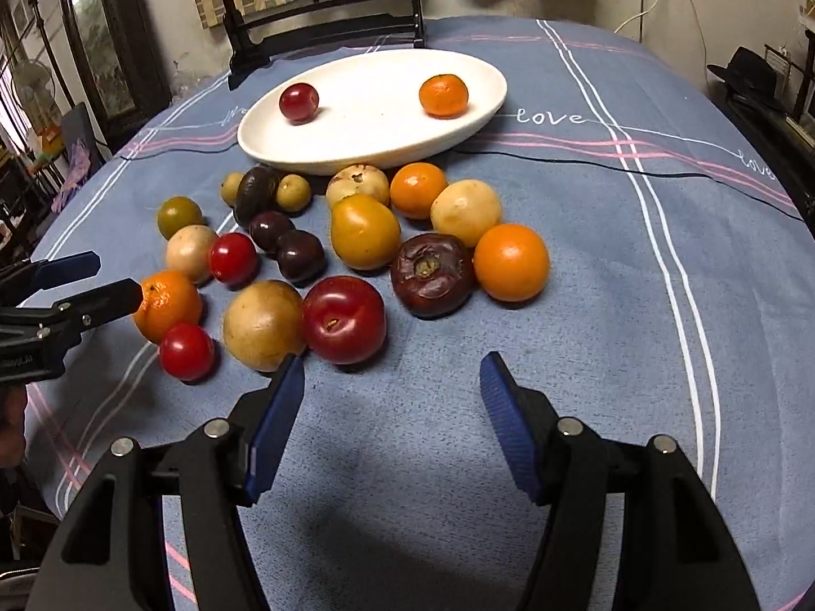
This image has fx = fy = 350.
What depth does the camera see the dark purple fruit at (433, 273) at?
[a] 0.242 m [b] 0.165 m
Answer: [b]
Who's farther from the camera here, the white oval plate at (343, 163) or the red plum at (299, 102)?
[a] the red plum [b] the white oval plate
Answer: [a]
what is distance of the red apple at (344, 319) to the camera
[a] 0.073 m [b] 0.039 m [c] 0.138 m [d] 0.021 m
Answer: [c]
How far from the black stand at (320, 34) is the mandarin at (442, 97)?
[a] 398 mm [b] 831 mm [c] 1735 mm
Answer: [a]
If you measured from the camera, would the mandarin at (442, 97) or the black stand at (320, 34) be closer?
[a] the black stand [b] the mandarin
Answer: [b]
